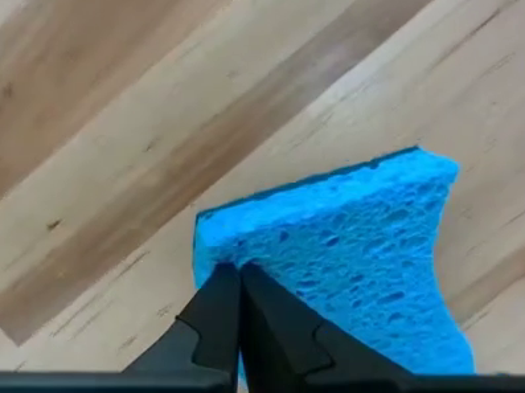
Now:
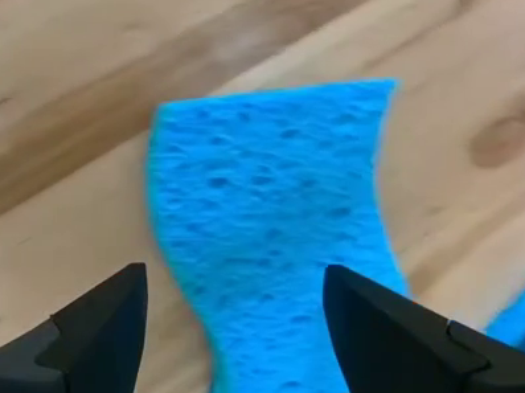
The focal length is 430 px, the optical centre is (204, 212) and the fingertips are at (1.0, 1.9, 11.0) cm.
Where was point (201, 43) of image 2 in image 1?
[289, 73]
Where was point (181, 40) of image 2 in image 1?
[273, 74]
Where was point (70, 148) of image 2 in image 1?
[201, 172]
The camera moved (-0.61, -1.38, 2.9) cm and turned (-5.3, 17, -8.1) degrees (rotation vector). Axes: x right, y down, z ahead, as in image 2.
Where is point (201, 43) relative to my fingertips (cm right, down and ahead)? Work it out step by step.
Match in image 1: (289, 73)
Lens distortion: small, but there's too little parallax to triangulate reliably
Estimated depth: about 11.5 cm
Right of the camera = (x - centre x) * depth / focal length = (201 - 204) * 11.5 / 430 = -0.1 cm
Down from the camera = (y - centre y) * depth / focal length = (43 - 212) * 11.5 / 430 = -4.5 cm
From the fingertips = (right, down, depth) - fingertips = (-0.1, -4.5, 11.5) - (1.0, 1.9, 11.0) = (-1.1, -6.4, 0.5) cm
Between the fingers? no
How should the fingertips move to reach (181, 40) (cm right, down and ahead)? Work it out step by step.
Match in image 1: (273, 74)
Lens distortion: small, but there's too little parallax to triangulate reliably
Estimated depth: about 11.3 cm
Right of the camera = (x - centre x) * depth / focal length = (181 - 204) * 11.3 / 430 = -0.6 cm
Down from the camera = (y - centre y) * depth / focal length = (40 - 212) * 11.3 / 430 = -4.5 cm
From the fingertips = (right, down, depth) - fingertips = (-0.6, -4.5, 11.3) - (1.0, 1.9, 11.0) = (-1.6, -6.4, 0.3) cm
Between the fingers? no
